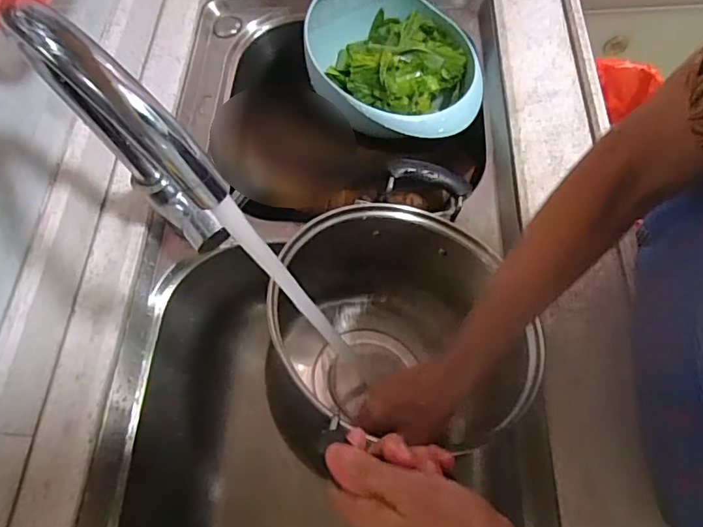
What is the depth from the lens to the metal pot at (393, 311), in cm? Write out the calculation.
Edges: (268, 350), (545, 350)
Actual size across the view ≈ 28.5 cm
Size in pixels = 545 - 268 = 277 px
Focal length ≈ 520 px
Distance from the camera = focal length × actual size / size in pixels = 520 × 28.5 / 277 = 53.5 cm
